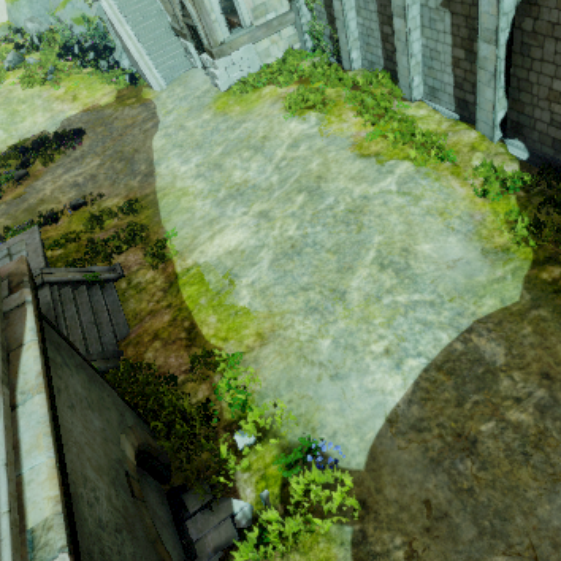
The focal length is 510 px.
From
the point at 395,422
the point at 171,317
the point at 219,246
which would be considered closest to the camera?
the point at 395,422

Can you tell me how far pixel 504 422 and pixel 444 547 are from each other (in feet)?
8.01

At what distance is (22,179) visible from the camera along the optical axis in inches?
867

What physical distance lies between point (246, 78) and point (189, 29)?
157 inches

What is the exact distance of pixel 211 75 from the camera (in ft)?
71.8

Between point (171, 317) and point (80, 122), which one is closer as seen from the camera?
point (171, 317)

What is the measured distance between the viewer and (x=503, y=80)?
13.0 metres

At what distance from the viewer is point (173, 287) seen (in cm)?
1410

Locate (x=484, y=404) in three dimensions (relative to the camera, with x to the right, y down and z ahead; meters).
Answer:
(3.85, 2.30, 9.69)

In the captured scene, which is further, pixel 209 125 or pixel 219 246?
pixel 209 125

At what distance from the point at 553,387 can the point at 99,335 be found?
415 inches

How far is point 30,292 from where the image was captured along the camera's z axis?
7.34 metres

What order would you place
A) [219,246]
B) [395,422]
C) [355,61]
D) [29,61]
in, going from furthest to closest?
[29,61], [355,61], [219,246], [395,422]

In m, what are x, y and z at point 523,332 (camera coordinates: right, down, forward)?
(5.00, 1.01, 10.41)

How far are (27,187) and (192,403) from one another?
15.0 metres

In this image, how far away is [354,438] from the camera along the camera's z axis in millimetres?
9983

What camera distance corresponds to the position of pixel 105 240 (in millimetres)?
16732

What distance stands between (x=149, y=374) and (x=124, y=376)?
59 cm

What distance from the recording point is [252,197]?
1609 cm

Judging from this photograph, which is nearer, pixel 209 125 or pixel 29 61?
pixel 209 125

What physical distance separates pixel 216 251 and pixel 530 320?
8281 millimetres

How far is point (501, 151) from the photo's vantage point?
14109 mm

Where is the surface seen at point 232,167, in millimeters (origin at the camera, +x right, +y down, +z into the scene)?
(-1708, -4092, 17799)
